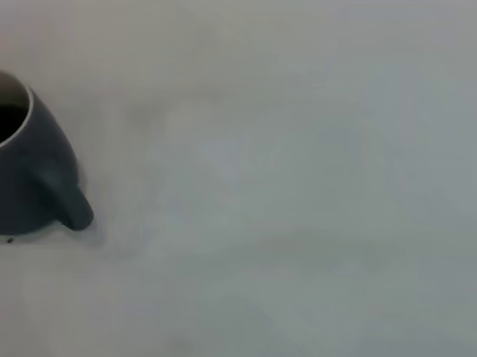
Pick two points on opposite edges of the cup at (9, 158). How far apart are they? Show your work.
Real size ≈ 11.2 cm
Endpoints: (3, 71), (16, 234)
Size in pixels = √((16 − 3)² + (234 − 71)²) = 164 px
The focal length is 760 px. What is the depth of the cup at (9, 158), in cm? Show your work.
Distance from the camera = focal length × real size ÷ size in pixels = 760 × 11.2 ÷ 164 = 51.9 cm
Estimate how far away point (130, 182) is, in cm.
58.1
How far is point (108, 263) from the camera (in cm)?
54.5
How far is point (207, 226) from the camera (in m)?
0.56
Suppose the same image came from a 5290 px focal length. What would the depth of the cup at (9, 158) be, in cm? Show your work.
Distance from the camera = focal length × real size ÷ size in pixels = 5290 × 11.2 ÷ 164 = 361.3 cm
